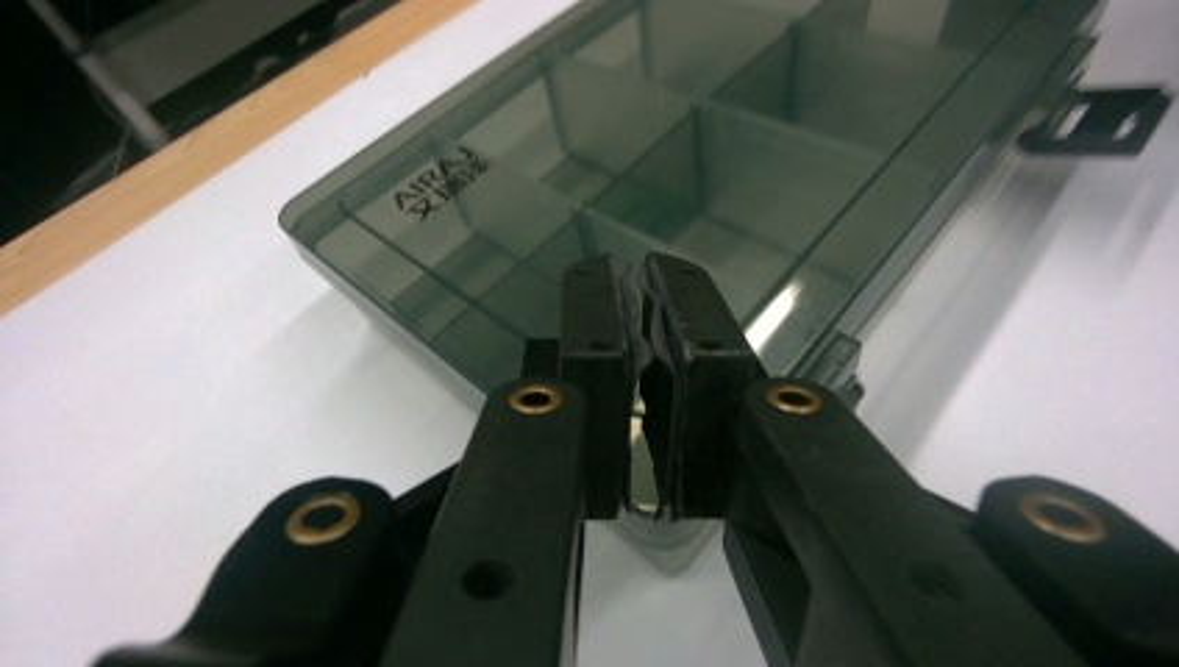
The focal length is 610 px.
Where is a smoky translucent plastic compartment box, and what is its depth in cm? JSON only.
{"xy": [763, 137], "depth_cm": 15.6}
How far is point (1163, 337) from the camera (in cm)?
14.6
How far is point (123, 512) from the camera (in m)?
0.169
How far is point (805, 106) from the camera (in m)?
0.198
